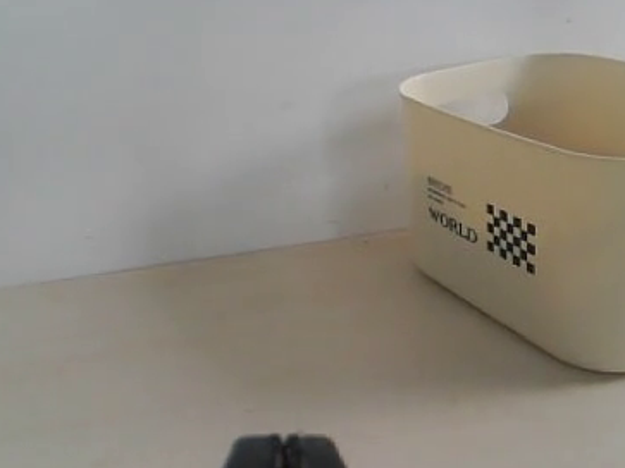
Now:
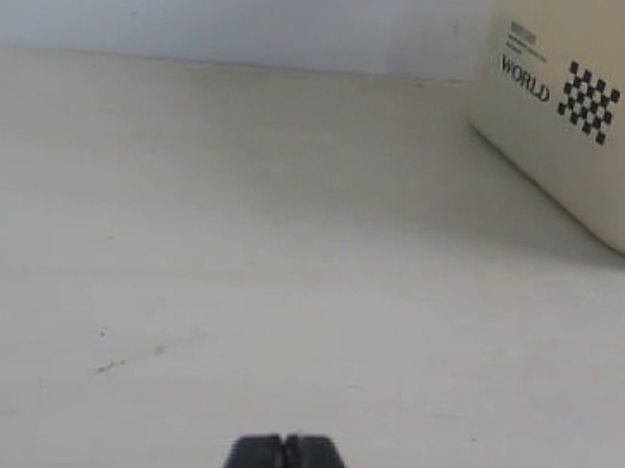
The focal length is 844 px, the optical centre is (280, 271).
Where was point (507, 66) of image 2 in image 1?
[434, 215]
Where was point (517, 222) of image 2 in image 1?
[477, 358]
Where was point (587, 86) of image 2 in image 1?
[506, 224]
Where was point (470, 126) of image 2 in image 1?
[418, 271]
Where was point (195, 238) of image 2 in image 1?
[177, 443]
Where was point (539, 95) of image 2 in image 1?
[468, 237]
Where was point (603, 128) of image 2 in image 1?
[530, 258]
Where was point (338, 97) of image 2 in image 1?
[291, 270]
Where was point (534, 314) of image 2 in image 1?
[509, 448]
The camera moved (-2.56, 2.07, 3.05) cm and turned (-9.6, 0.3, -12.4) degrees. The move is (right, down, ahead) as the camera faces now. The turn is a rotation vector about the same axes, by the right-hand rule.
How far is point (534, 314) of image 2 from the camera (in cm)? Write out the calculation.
Same point in image 1: (509, 448)
Lens distortion: small
With the camera's turn undone = (509, 448) rotated by (9.6, -0.3, 12.4) degrees = (471, 348)
Disparity in x = 471 - 534 = -63 px
Pixels from centre = 471 - 280 = 191 px
Depth = (focal length * move right - pixels from centre * move ahead) / disparity = (844 * (-2.56) - 191 * 3.05) / (-63) = (-2160.64 - 582.55) / (-63) = -2743.19 / (-63) = 43.5 cm
